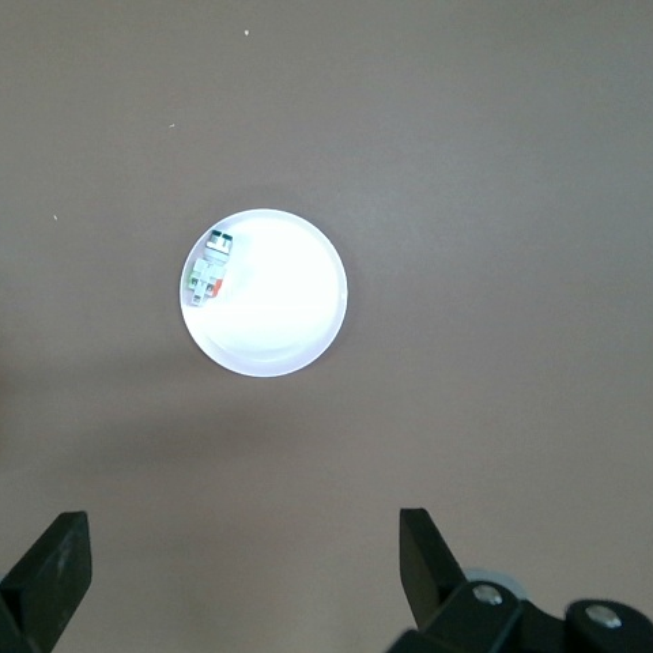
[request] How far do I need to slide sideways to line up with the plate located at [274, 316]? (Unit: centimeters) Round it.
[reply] right by 1 cm
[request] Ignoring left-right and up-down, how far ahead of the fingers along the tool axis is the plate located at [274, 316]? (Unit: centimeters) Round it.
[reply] 44 cm
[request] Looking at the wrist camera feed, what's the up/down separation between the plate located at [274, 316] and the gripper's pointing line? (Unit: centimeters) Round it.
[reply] up by 2 cm
